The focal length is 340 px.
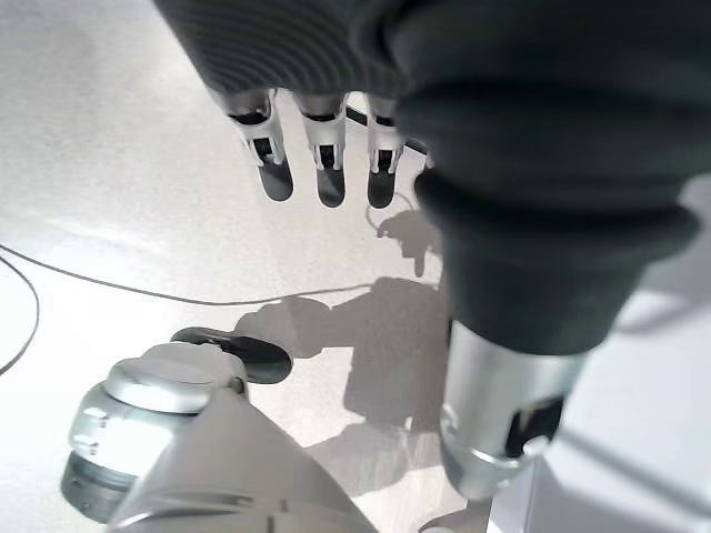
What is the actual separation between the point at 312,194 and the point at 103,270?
0.338 meters

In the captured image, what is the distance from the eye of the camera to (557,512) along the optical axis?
45.5 cm

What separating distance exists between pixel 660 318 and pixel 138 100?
76.2 cm

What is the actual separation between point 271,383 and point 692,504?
52.9 centimetres

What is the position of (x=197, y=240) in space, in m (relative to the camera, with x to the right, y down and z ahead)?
(-0.237, -0.081, 0.529)

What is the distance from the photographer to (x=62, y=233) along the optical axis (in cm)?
48.8

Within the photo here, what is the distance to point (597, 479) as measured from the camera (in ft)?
1.379

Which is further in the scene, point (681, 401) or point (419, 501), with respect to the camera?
point (419, 501)

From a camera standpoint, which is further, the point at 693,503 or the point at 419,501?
the point at 419,501

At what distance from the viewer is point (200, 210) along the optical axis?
53.1 centimetres

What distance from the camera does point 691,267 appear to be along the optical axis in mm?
391

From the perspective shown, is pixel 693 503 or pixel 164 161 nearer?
pixel 693 503

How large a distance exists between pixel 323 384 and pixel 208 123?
18.28 inches

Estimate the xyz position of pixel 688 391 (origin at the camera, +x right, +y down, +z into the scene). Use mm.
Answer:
(362, 106, 361)

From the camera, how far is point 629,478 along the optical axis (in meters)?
0.389

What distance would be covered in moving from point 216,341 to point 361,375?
255 mm

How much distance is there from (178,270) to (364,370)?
0.351 metres

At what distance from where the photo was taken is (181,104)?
0.525 meters

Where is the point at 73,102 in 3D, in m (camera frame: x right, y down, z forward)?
(-0.393, -0.270, 0.488)

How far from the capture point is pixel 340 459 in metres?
0.591

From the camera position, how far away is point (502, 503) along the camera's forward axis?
0.557m
